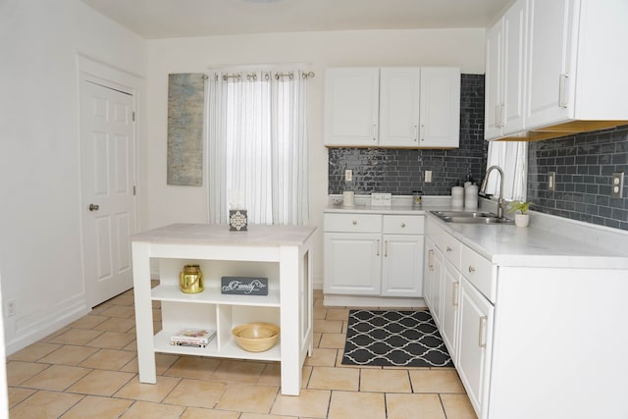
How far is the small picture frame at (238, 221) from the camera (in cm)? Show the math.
Edge pixels: (238, 209), (238, 231)
Physical span ≈ 13.9 cm
Span in the image = 231 − 209 = 22 px
Focal length ≈ 440 px
Depth = focal length × physical span ÷ span in the image = 440 × 13.9 ÷ 22 = 278.0 cm
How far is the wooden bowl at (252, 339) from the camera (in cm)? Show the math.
Edge pixels: (232, 334), (279, 334)
Physical span ≈ 28.8 cm
Span in the image = 279 − 232 = 47 px
Depth = focal length × physical span ÷ span in the image = 440 × 28.8 ÷ 47 = 269.6 cm
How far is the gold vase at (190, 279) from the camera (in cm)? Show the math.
Edge pixels: (191, 264), (191, 293)
Physical span ≈ 17.6 cm
Span in the image = 293 − 264 = 29 px
Depth = focal length × physical span ÷ span in the image = 440 × 17.6 ÷ 29 = 267.0 cm
